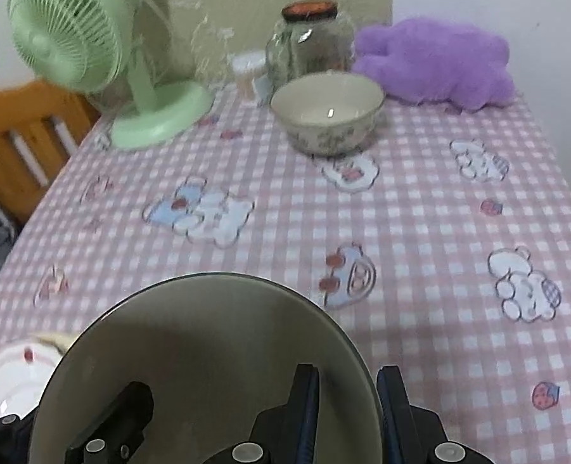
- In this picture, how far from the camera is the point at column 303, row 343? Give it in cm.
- 12.2 cm
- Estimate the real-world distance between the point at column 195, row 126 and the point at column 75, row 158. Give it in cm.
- 21.5 cm
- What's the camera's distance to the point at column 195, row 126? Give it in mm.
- 544 mm
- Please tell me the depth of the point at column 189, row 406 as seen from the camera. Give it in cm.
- 14.9 cm
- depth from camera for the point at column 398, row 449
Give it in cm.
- 7.4 cm
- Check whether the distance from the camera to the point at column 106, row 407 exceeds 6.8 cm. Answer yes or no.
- yes
